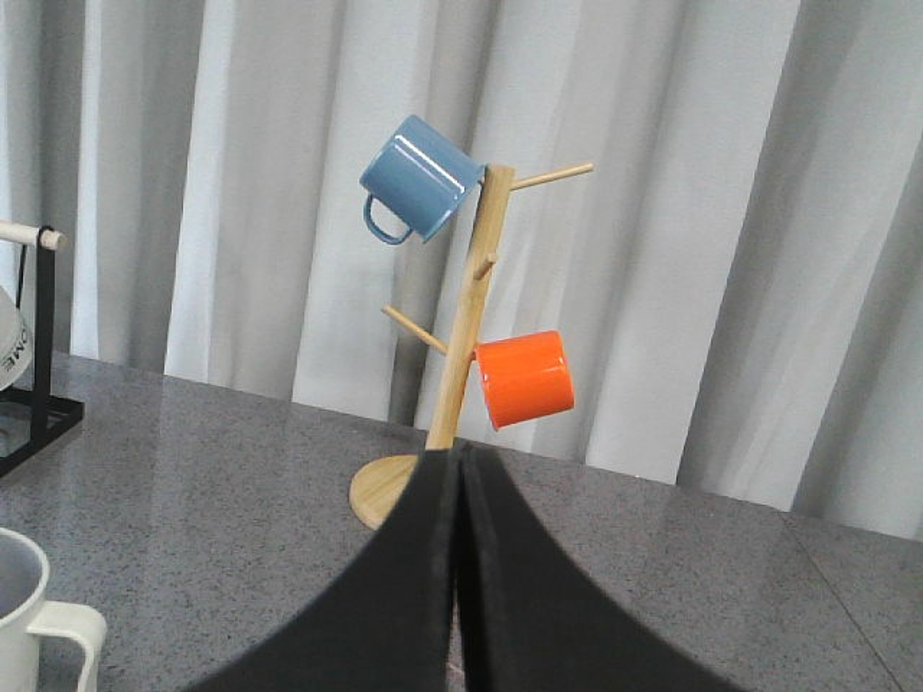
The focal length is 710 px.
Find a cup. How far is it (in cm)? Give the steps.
Position in the image: (418, 176)
Edge pixels: (374, 156), (448, 216)
Apparent size = sqrt((448 - 374)^2 + (216 - 156)^2) = 95 px
Actual size: about 6.7 cm
Distance from the camera = focal length * actual size / apparent size = 710 * 6.7 / 95 = 50.1 cm
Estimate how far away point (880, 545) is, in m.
0.700
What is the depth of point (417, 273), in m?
0.720
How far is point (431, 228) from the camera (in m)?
0.505
